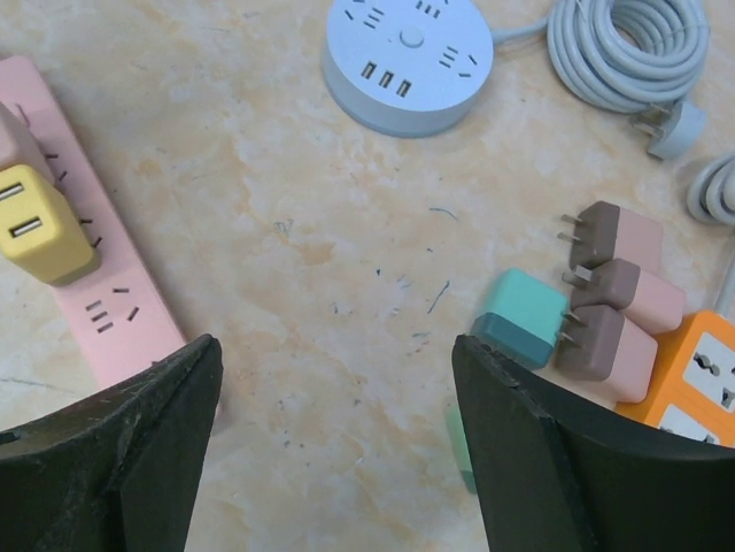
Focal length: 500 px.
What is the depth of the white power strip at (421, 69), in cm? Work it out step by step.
Real size ≈ 10.6 cm
Edge pixels: (323, 69), (490, 69)
Size in the image = 490 - 323 = 167 px
Distance from the camera = focal length * real size / size in the image = 500 * 10.6 / 167 = 31.7 cm
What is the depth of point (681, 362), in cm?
27.3
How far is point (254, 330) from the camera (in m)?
0.276
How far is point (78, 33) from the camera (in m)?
0.311
